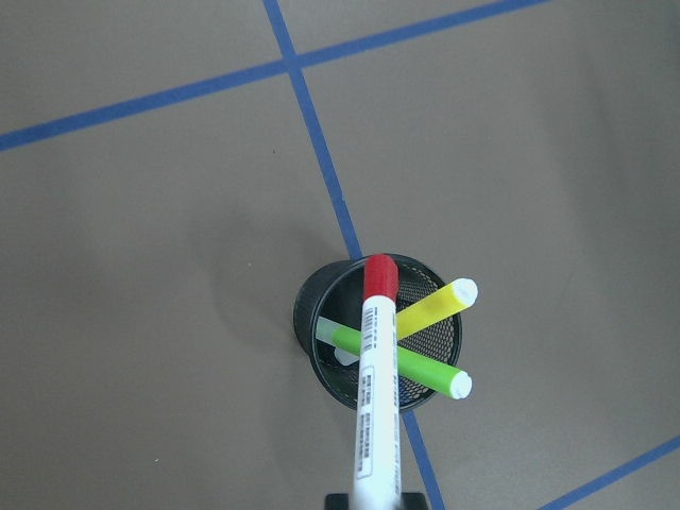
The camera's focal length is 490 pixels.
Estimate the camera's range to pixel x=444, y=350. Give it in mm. About 310 millimetres.
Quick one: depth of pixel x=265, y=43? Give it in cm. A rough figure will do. About 37 centimetres.
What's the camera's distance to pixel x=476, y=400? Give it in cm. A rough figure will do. Looks like 40 centimetres.
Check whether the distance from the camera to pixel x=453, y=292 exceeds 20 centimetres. Yep
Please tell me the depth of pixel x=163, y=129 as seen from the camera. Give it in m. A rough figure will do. About 0.36 metres.
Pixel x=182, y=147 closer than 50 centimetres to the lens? Yep
